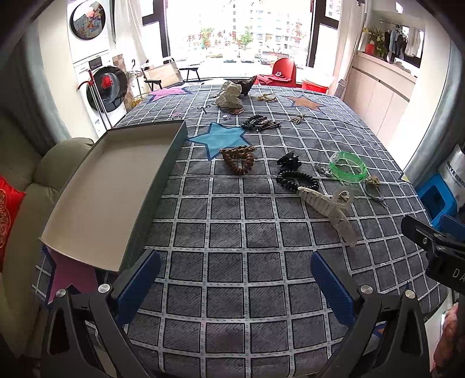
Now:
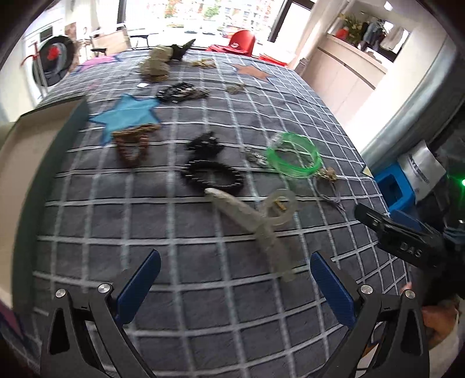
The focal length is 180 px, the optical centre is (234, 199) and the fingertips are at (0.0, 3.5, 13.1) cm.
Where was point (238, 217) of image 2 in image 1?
[318, 205]
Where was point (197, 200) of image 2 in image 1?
[290, 196]
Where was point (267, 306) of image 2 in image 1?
[340, 265]
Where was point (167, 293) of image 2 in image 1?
[275, 253]
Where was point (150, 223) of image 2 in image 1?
[260, 209]
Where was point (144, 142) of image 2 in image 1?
[250, 157]
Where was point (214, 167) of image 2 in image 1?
[297, 176]
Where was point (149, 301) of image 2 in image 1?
[261, 259]
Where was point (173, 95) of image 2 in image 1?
[255, 125]
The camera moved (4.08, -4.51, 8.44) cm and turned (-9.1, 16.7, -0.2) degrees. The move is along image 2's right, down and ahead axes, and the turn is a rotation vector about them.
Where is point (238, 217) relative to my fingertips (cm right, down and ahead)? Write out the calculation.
Same point in image 1: (318, 205)
Lens distortion: small
With the camera's turn undone = (318, 205) rotated by (9.1, -16.7, 0.2) degrees = (261, 177)
Shift in y = 177 − 217 = -40 px
Pixels from centre = 177 − 199 = -22 px
Depth = (focal length × move down − pixels from centre × move ahead) / shift = (180 × (-4.51) − (-22) × 8.44) / (-40) = (-811.8 − (-185.68)) / (-40) = -626.12 / (-40) = 15.7 cm
Right of the camera = (x − centre x) × depth / focal length = (238 − 234) × 15.7 / 180 = 0.3 cm
Down from the camera = (y − centre y) × depth / focal length = (217 − 199) × 15.7 / 180 = 1.6 cm
Offset = (right, down, depth) − fingertips = (0.3, 1.6, 15.7) − (0.0, 3.5, 13.1) = (0.3, -1.9, 2.6) cm
If I closed now, would that point be between the fingertips? no
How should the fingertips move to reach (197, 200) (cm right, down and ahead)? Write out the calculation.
Same point in image 1: (290, 196)
Lens distortion: too large to triangulate
Estimated depth ≈ 16.8 cm
Right of the camera = (x − centre x) × depth / focal length = (197 − 234) × 16.8 / 180 = -3.5 cm
Down from the camera = (y − centre y) × depth / focal length = (200 − 199) × 16.8 / 180 = 0.1 cm
Offset = (right, down, depth) − fingertips = (-3.5, 0.1, 16.8) − (0.0, 3.5, 13.1) = (-3.5, -3.4, 3.7) cm
If I closed now, would that point be between the fingertips? no
